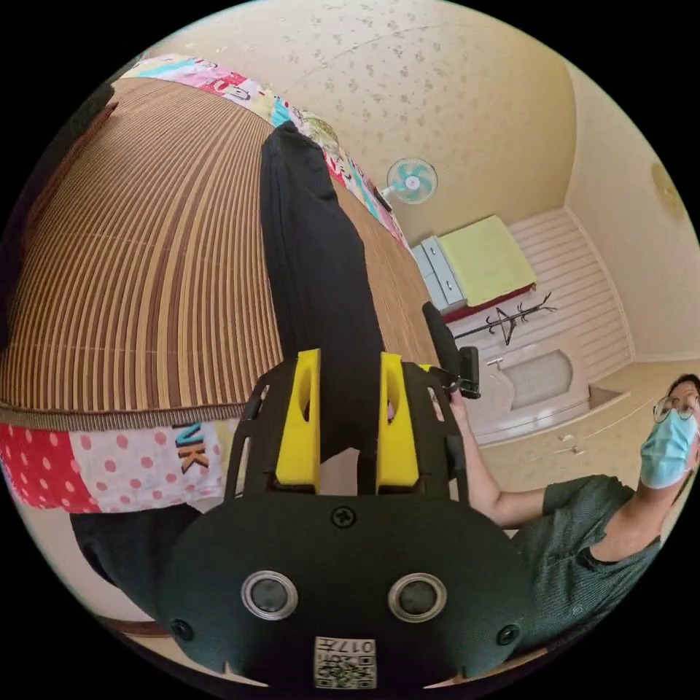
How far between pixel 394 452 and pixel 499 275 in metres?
2.898

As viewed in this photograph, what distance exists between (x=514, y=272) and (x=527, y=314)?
23.04 inches

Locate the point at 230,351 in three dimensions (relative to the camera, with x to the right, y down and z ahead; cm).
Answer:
(-13.2, -0.6, 19.9)

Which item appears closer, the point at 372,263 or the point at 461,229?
the point at 372,263

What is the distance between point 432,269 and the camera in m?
2.401

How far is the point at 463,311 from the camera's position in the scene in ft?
8.213

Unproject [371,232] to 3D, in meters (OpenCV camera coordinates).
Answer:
(0.087, -0.565, 0.828)

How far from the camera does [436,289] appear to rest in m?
2.385

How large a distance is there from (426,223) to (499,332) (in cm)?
170.7

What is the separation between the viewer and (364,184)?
125.4cm

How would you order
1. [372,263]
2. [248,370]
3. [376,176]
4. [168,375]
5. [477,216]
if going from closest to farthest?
[168,375] → [248,370] → [372,263] → [376,176] → [477,216]

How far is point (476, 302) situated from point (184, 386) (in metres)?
2.781

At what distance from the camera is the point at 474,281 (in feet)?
7.303

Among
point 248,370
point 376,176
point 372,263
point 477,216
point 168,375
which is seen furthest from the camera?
point 477,216

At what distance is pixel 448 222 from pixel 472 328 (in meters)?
1.458

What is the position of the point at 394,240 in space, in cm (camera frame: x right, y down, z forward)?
(26.5, -73.9, 117.1)

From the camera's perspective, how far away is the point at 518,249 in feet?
6.197

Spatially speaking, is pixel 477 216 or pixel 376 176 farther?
pixel 477 216

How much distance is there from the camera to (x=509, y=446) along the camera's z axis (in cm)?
144.9

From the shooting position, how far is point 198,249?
0.190 metres

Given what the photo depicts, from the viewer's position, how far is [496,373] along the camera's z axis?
235.3cm

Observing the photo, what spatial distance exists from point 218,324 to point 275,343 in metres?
0.078

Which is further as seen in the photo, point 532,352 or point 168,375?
point 532,352
